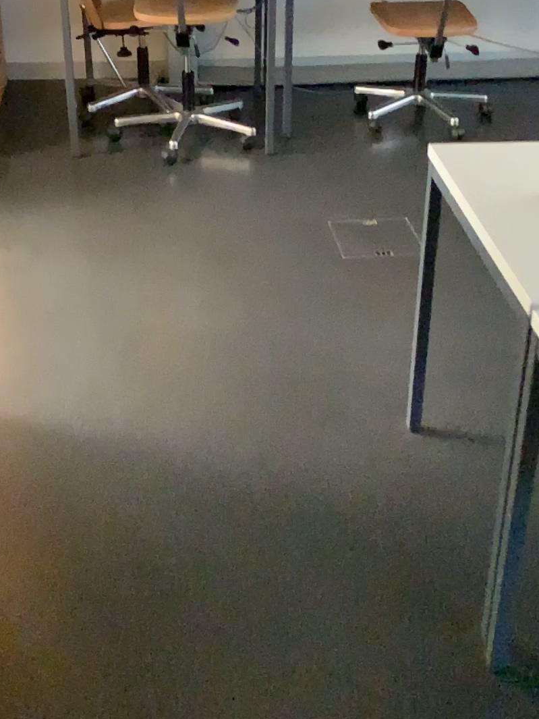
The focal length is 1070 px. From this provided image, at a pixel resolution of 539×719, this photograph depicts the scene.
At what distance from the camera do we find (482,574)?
2.18 m

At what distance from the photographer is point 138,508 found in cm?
238

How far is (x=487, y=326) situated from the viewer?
2.73 metres

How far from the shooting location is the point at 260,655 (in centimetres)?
204

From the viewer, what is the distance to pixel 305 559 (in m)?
2.25

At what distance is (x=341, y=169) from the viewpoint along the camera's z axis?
408cm

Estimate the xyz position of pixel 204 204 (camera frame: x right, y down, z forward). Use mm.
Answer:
(-230, -544, 3763)

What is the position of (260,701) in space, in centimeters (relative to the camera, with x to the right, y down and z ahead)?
(-2, 59, 195)

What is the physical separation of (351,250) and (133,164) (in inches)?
41.9

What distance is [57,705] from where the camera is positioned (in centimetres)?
193

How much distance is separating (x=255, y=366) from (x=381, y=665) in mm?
1026

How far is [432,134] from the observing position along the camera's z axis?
4.44 metres

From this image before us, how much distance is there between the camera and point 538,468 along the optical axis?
252 cm

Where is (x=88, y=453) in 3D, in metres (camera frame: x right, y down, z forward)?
(-0.42, 0.21, 2.54)
